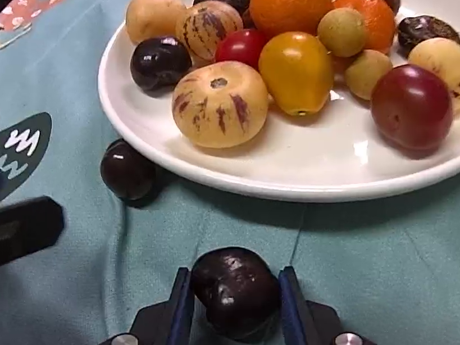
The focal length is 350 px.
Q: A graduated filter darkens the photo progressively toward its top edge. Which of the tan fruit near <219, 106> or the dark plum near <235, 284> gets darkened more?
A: the tan fruit
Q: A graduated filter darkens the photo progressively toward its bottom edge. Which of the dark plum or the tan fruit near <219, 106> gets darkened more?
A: the dark plum
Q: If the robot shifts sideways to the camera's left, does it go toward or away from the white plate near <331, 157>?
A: away from
